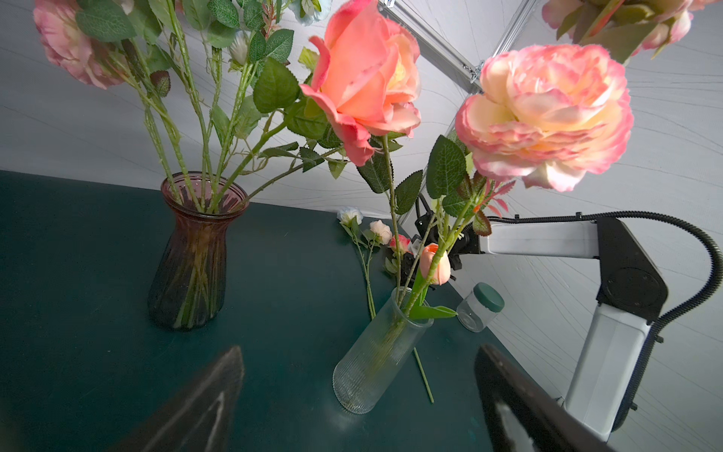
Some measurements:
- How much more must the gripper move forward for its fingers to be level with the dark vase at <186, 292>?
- In the pointing direction, the distance still to close between the jaws and the dark vase at <186, 292> is 21.4 centimeters.
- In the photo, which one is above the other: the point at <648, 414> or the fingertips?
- The fingertips appear above the point at <648, 414> in the photo.
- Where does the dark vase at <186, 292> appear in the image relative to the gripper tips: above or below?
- In the image, the dark vase at <186, 292> is above the gripper tips.
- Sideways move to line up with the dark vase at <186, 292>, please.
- Lining my fingers up with the dark vase at <186, 292> takes a sideways move of 24.4 centimeters left.
